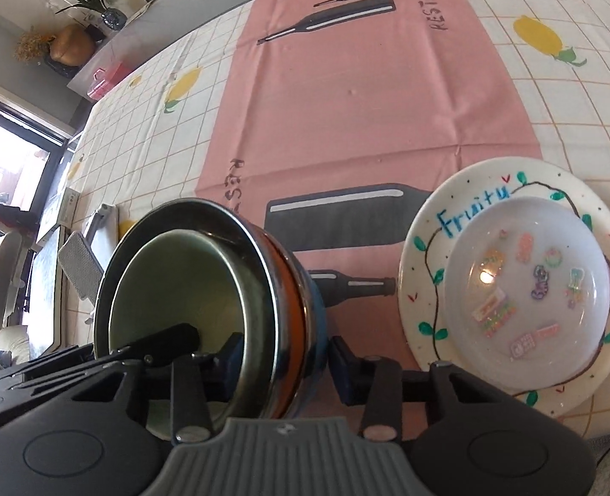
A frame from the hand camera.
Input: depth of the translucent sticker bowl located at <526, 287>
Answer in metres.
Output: 0.139 m
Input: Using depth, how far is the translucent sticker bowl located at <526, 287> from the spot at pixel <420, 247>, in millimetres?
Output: 65 mm
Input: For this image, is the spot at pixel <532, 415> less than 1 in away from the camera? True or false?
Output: false
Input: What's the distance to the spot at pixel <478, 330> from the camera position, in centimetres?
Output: 14.5 cm
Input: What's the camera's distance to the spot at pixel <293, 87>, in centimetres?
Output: 28.4 cm
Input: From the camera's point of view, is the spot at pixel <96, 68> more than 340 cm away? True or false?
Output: false
